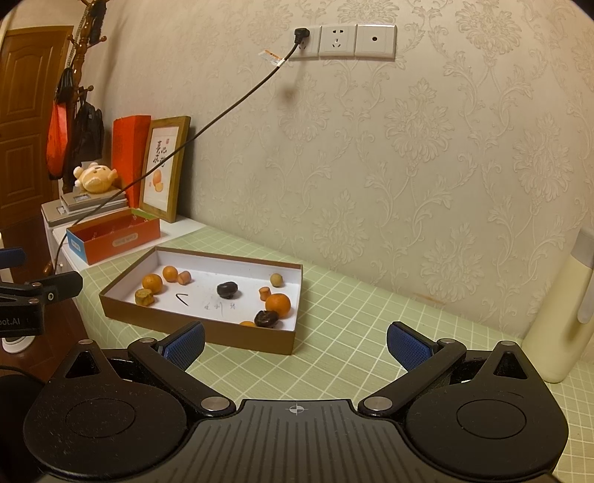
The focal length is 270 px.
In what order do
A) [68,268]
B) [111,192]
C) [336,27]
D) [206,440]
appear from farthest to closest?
[111,192], [68,268], [336,27], [206,440]

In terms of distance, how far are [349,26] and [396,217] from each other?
446 mm

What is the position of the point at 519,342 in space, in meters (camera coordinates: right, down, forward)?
(0.466, 0.177, 0.413)

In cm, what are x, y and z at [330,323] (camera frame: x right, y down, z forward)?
(6.3, 11.3, 46.1)

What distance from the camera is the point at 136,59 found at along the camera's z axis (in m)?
0.899

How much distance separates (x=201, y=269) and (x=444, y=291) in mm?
520

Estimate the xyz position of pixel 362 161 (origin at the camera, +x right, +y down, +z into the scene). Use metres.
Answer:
(0.144, -0.200, 0.549)

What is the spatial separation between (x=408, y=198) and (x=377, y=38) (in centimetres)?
35.6

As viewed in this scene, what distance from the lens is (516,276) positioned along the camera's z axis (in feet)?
1.389

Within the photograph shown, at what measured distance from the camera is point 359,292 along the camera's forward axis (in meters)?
0.561

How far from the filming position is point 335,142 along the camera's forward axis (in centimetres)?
56.7

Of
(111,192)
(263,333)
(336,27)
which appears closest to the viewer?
(263,333)

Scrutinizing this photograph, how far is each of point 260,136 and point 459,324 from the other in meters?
0.637

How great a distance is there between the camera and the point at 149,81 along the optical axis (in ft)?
2.856

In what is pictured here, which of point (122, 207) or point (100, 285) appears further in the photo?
point (122, 207)

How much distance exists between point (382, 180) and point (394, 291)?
0.244 metres

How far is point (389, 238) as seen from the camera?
0.565 m

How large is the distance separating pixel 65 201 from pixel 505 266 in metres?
1.368

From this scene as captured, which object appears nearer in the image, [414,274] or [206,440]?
[206,440]

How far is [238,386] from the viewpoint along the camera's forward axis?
31.6 cm

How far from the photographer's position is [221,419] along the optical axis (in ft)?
0.169

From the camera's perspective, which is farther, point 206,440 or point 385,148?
point 385,148

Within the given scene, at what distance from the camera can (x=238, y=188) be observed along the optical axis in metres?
0.754
